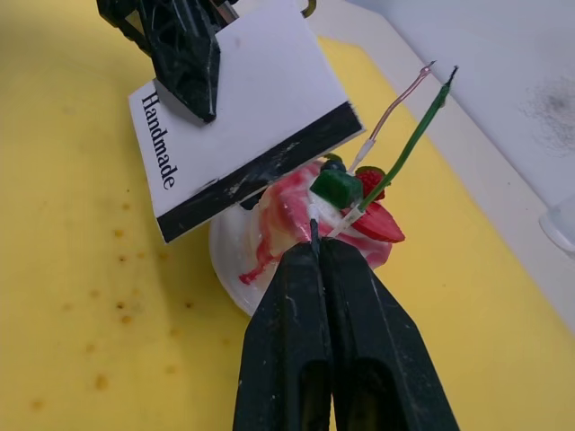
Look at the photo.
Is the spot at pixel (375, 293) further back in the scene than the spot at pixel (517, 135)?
no
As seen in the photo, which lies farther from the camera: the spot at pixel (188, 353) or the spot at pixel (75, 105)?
spot at pixel (75, 105)
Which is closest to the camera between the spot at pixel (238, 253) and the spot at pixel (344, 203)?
spot at pixel (344, 203)
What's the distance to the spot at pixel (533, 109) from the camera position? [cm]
60.1
